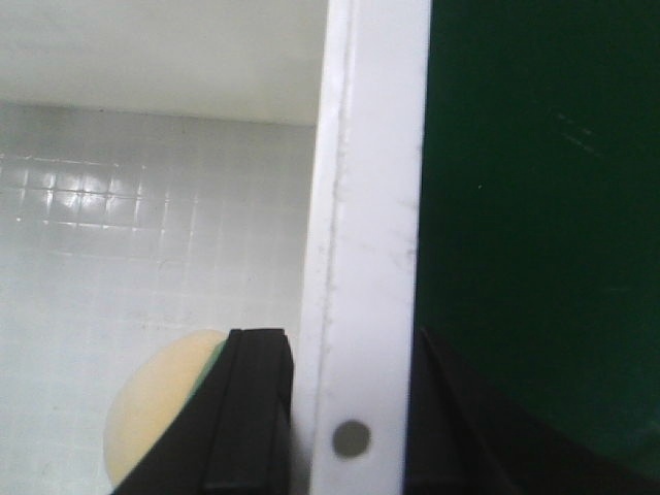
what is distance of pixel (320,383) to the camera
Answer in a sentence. The range from the camera to pixel (320,383) is 8.5 cm.
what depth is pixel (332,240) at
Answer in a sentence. Relative to the camera, pixel (332,240) sits at a depth of 9.1 cm.
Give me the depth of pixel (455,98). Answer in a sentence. In camera coordinates, pixel (455,98) has a depth of 37.1 cm.
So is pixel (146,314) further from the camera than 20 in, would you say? no
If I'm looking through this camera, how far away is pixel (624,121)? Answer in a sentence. Seen from the camera, pixel (624,121) lies at a depth of 36.5 cm.
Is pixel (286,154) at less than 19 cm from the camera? no
